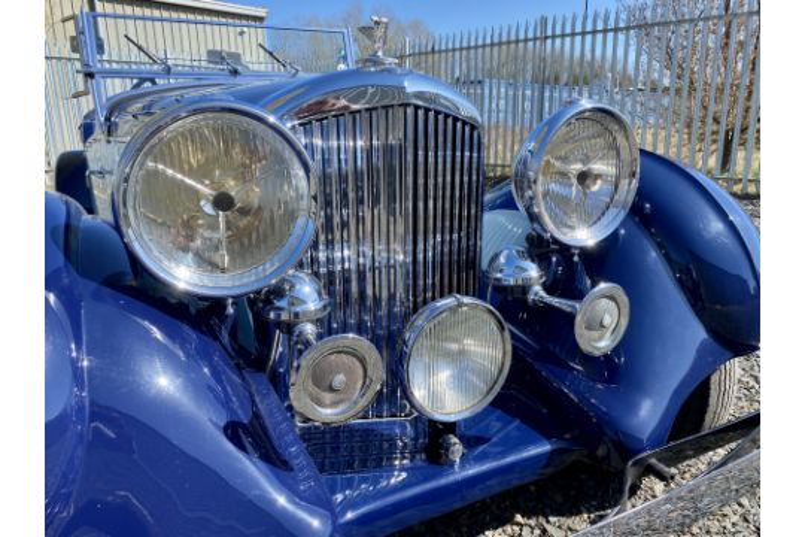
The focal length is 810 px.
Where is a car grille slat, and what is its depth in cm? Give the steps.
Pixel: (392, 221)
Endpoints: (380, 415), (401, 105)
Span in pixels = sqrt((401 - 380)**2 + (415 - 105)**2) = 311 px
Real span ~ 61.9 cm
Distance = focal length * real span / span in pixels = 810 * 61.9 / 311 = 161.2 cm
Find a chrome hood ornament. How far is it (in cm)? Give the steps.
Pixel: (377, 42)
Endpoints: (374, 15), (379, 64)
Span in pixels = sqrt((379 - 374)**2 + (64 - 15)**2) = 49 px
Real span ~ 10.5 cm
Distance = focal length * real span / span in pixels = 810 * 10.5 / 49 = 173.6 cm
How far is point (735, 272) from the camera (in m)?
1.745
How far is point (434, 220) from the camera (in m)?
1.651
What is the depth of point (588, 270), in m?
1.815
